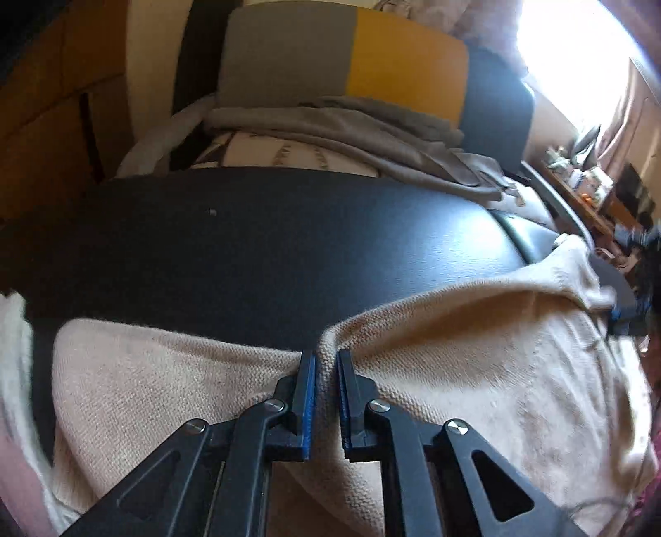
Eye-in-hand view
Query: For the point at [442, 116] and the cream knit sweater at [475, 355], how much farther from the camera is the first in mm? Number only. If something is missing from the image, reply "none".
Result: 451
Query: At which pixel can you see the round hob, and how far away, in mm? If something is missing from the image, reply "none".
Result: none
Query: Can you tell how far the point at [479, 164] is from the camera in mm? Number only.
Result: 575
